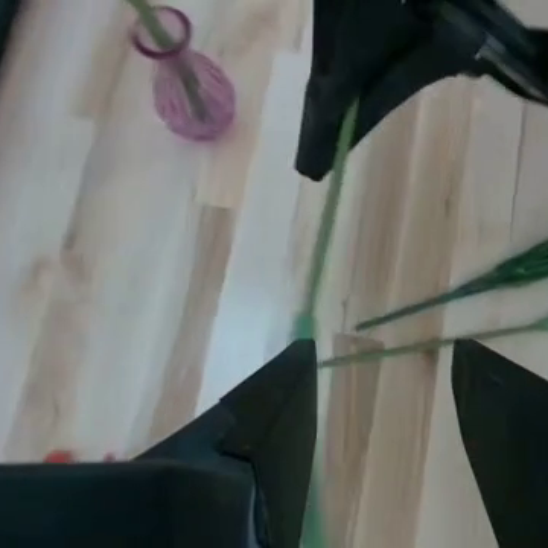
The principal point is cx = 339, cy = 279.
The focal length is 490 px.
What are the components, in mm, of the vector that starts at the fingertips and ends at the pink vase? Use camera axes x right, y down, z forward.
-114, -151, 240
